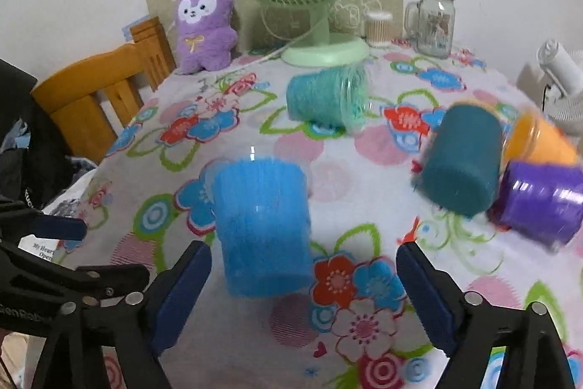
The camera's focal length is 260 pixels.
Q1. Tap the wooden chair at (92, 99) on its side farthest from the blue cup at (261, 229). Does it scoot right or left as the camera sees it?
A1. right

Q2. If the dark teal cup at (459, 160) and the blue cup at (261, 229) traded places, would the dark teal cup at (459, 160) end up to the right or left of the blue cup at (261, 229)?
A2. left

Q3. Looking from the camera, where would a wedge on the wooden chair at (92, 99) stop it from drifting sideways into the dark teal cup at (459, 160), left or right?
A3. right

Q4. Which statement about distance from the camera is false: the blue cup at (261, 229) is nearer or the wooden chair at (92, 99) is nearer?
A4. the wooden chair is nearer

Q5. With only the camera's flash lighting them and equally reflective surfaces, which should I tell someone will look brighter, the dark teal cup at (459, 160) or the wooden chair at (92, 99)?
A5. the dark teal cup

